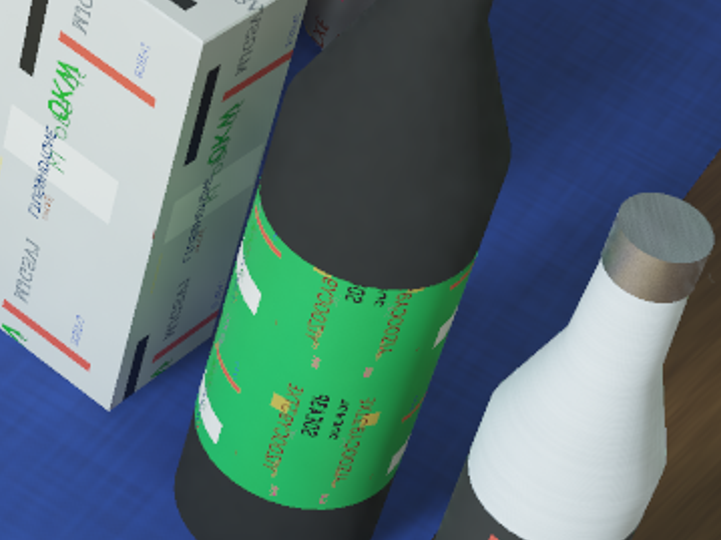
From the viewpoint of this photo, the surface at (11, 314) is 102.5 cm away.
The camera is separated from the surface at (107, 376) by 100.7 cm.
Seen from the camera, the bottle at pixel (362, 237) lies at a depth of 86.3 cm.
The vector from the box at pixel (109, 115) to the bottle at pixel (362, 237) has a length of 12.3 cm.
Measured from the camera, the farther of the surface at (472, 380) and the surface at (340, 115) is the surface at (472, 380).
The surface at (472, 380) and the surface at (256, 276) sit about 19.4 cm from each other.
